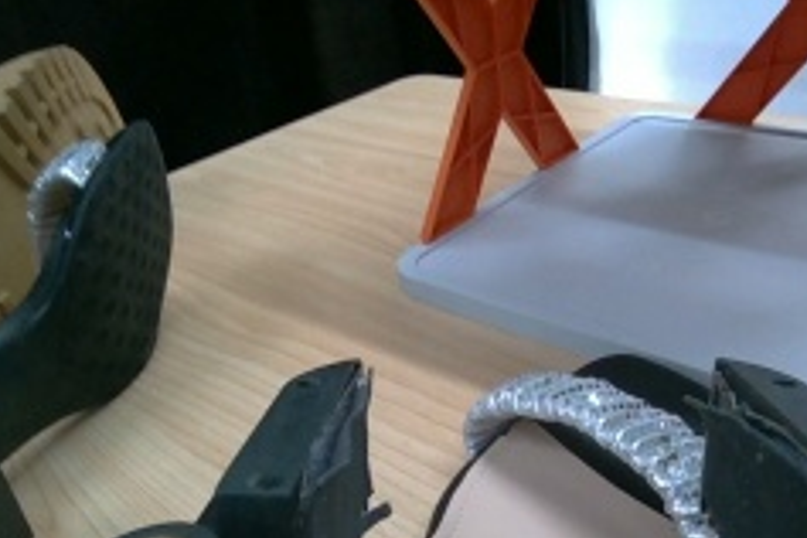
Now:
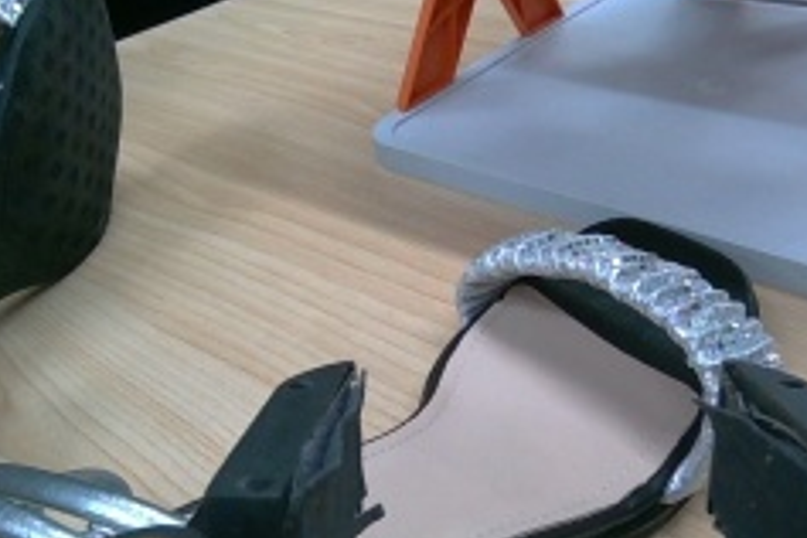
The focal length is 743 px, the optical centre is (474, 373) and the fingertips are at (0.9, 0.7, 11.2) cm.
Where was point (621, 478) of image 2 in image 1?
out of view
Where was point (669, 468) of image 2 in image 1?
out of view
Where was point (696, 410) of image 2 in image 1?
out of view
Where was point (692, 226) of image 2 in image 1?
[691, 358]
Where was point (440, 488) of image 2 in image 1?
out of view
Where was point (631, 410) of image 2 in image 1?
out of view
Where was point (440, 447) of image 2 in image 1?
out of view
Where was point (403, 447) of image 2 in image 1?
out of view
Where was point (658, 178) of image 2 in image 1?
[661, 310]
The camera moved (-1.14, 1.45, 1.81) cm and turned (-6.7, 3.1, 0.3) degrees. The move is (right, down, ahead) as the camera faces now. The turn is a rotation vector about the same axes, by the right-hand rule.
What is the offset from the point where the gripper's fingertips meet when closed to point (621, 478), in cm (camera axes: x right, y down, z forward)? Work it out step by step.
Match in image 1: out of view, so can't triangulate
Depth by eye ≈ 18.1 cm
Right of the camera = (x - centre x) * depth / focal length = (621 - 474) * 18.1 / 743 = 3.6 cm
Down from the camera = (y - centre y) * depth / focal length = (478 - 373) * 18.1 / 743 = 2.6 cm
Offset = (right, down, depth) - fingertips = (3.6, 2.6, 18.1) - (0.9, 0.7, 11.2) = (2.7, 1.9, 6.9) cm
Is that point where the fingertips would close? no
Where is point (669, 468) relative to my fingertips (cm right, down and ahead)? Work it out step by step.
Match in image 1: out of view, so can't triangulate
Depth by eye ≈ 18.2 cm
Right of the camera = (x - centre x) * depth / focal length = (669 - 474) * 18.2 / 743 = 4.8 cm
Down from the camera = (y - centre y) * depth / focal length = (468 - 373) * 18.2 / 743 = 2.3 cm
Offset = (right, down, depth) - fingertips = (4.8, 2.3, 18.2) - (0.9, 0.7, 11.2) = (3.9, 1.6, 7.0) cm
Is that point where the fingertips would close? no
